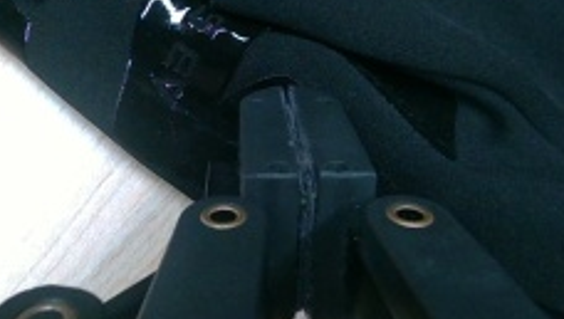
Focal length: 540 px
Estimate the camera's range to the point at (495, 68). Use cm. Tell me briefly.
Maybe 11.8 cm.

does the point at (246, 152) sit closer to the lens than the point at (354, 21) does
yes

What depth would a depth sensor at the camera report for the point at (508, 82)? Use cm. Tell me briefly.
11.8 cm from the camera.

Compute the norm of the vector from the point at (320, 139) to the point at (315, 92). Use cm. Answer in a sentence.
It's about 1.9 cm.

